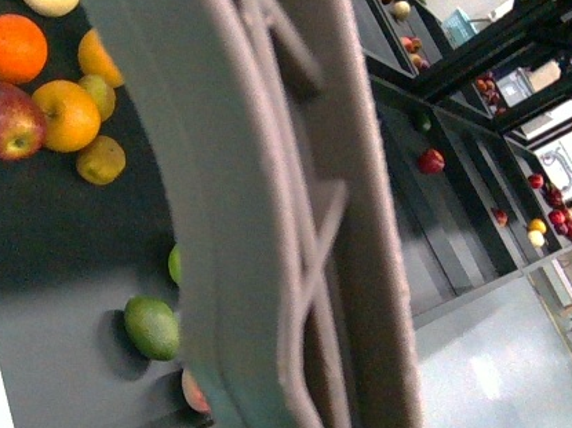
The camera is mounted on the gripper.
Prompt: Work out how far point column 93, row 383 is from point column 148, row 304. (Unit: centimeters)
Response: Around 10.3 centimeters

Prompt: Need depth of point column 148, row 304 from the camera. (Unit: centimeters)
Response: Around 59.4 centimeters

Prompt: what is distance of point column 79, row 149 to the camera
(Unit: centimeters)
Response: Around 63.8 centimeters

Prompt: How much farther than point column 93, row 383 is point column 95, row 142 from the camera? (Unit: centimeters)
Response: Around 11.3 centimeters

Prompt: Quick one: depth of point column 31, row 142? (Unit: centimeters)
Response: Around 56.4 centimeters

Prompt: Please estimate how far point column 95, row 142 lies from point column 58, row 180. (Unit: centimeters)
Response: Around 6.4 centimeters

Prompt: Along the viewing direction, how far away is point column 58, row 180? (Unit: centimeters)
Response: Around 62.8 centimeters

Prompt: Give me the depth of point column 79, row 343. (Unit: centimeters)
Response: Around 54.6 centimeters

